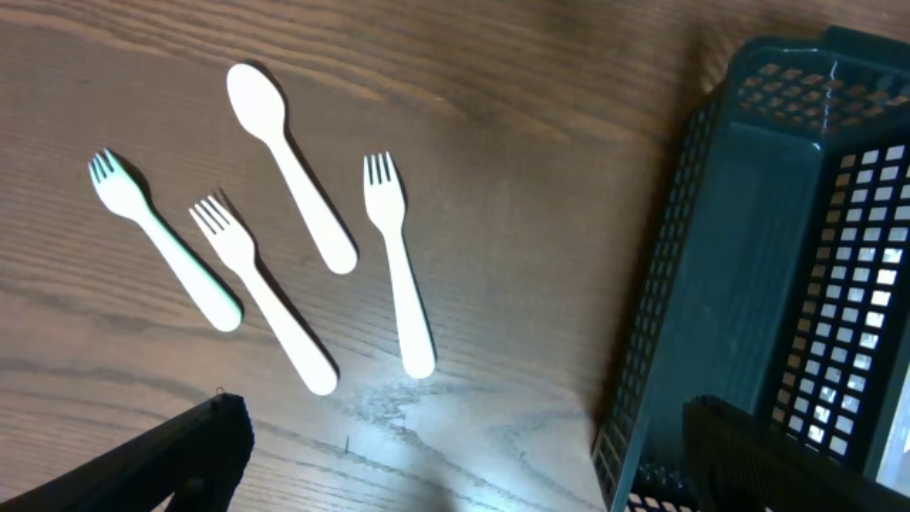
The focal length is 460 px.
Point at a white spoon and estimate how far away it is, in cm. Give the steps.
Location: (292, 162)
Opposite edges: (241, 65), (340, 274)
Size in pixels = √((340 − 241)² + (274 − 65)²) = 231 px
True size ≈ 16.1 cm
Depth = focal length × true size ÷ size in pixels = 460 × 16.1 ÷ 231 = 32.1 cm
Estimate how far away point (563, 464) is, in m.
0.330
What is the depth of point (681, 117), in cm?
32.2
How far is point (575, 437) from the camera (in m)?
0.329
